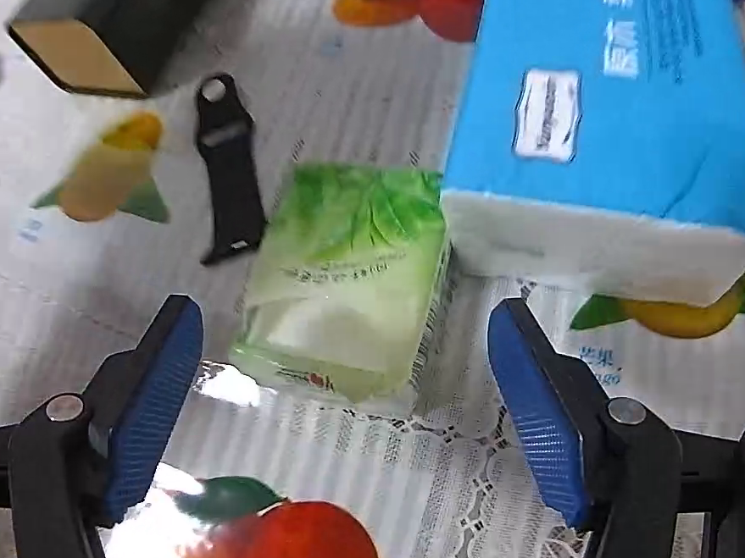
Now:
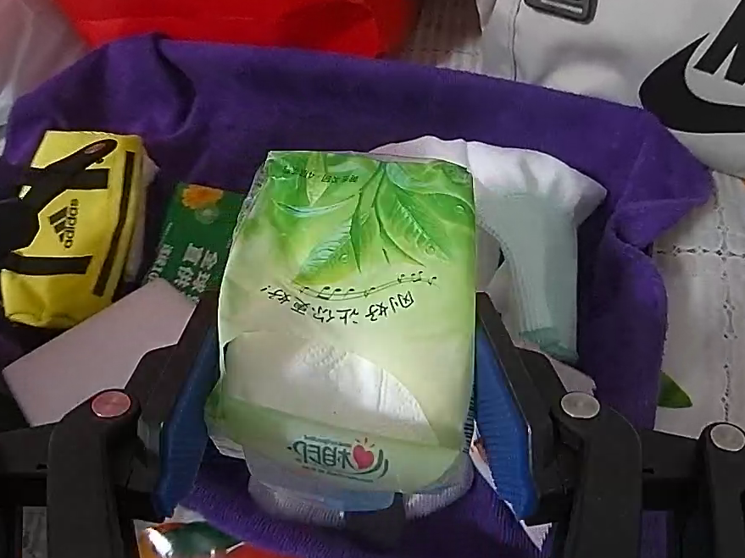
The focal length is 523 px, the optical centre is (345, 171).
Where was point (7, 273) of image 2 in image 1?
out of view
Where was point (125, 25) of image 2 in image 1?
out of view
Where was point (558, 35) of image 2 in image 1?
out of view
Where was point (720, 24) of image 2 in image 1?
out of view
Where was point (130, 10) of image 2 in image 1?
out of view
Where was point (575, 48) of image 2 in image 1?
out of view
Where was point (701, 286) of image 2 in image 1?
out of view
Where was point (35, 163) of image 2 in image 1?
out of view
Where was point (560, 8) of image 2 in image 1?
out of view
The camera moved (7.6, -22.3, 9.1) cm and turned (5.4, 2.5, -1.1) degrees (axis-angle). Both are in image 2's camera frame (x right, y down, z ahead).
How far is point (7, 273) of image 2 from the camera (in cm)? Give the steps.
Match in image 1: out of view, so can't triangulate
Depth by eye ≈ 22.4 cm
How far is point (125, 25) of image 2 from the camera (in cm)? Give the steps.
Match in image 1: out of view, so can't triangulate
Depth by eye ≈ 31.0 cm
